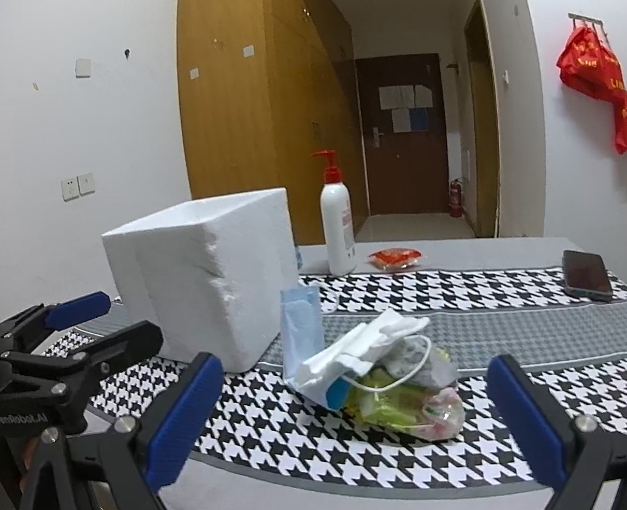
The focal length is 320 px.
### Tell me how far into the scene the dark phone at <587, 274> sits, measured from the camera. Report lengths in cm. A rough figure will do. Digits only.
34

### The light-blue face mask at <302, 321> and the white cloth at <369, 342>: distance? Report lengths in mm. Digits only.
92

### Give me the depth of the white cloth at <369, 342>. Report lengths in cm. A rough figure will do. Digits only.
21

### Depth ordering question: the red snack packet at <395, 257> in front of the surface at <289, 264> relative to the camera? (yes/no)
no

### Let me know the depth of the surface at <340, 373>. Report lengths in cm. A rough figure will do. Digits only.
21

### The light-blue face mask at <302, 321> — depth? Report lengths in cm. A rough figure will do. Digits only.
29

